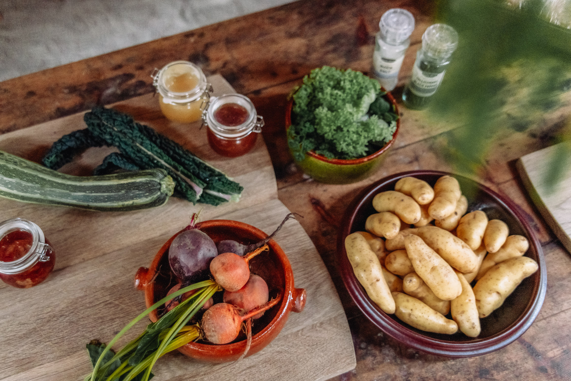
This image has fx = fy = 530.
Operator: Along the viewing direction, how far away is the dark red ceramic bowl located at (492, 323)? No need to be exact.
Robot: 76 centimeters.
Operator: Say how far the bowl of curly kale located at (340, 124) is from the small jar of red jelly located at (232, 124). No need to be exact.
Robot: 17 centimeters.
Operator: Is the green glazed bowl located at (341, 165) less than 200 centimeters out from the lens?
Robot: Yes.
